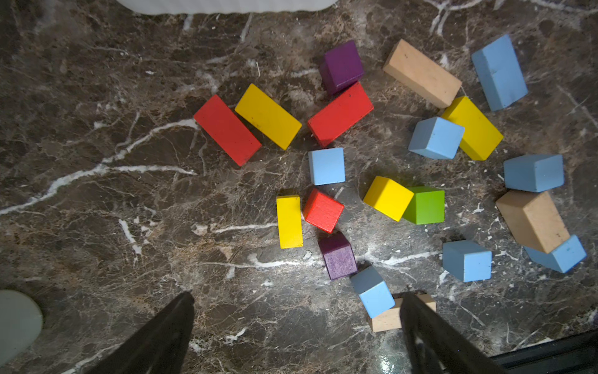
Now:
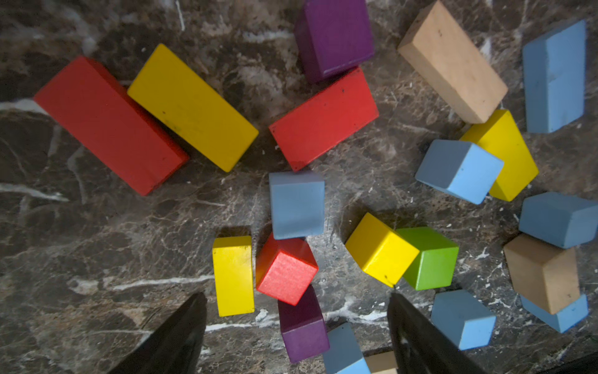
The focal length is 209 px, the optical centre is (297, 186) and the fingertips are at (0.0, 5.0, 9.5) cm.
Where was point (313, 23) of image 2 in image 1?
[329, 62]
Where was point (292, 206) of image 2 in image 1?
[324, 166]
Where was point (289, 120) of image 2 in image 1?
[318, 116]
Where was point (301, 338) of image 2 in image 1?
[336, 261]
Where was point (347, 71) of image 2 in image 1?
[351, 84]
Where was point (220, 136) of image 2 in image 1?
[281, 128]
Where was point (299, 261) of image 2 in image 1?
[331, 200]
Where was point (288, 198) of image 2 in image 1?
[322, 161]
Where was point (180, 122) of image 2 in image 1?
[260, 122]
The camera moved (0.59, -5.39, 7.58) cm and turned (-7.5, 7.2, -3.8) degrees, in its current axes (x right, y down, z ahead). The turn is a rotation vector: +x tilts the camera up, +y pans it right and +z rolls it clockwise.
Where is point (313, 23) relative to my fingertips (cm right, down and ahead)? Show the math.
Same point in image 1: (329, 62)
Lens distortion: small
Without the rotation = (329, 62) rotated by (7.5, -7.2, 3.8) degrees = (314, 26)
Parallax in y = 26 - 23 = 3 px, too small to triangulate
Depth by eye ≈ 9.4 cm
Right of the camera ≈ 0.7 cm
Down from the camera ≈ -6.9 cm
Offset = (right, down, depth) - fingertips = (0.7, -6.9, 9.4) - (0.0, 5.0, 9.5) = (0.7, -11.9, -0.1) cm
Between the fingers? no
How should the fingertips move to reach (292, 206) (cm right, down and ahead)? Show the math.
Same point in image 1: (324, 166)
Lens distortion: small
Without the rotation = (324, 166) rotated by (7.5, -7.2, 3.8) degrees = (300, 139)
Parallax in y = 139 - 206 = -67 px
Pixels from centre = 139 - 186 = -47 px
Depth = (focal length · move down - pixels from centre · move ahead) / parallax = (209 · (-5.39) - (-47) · 7.58) / (-67) = (-1126.51 - (-356.26)) / (-67) = -770.25 / (-67) = 11.5 cm
Right of the camera = (x - centre x) · depth / focal length = (292 - 297) · 11.5 / 209 = -0.3 cm
Down from the camera = (y - centre y) · depth / focal length = (206 - 186) · 11.5 / 209 = 1.1 cm
Offset = (right, down, depth) - fingertips = (-0.3, 1.1, 11.5) - (0.0, 5.0, 9.5) = (-0.3, -3.9, 2.0) cm
Between the fingers? no
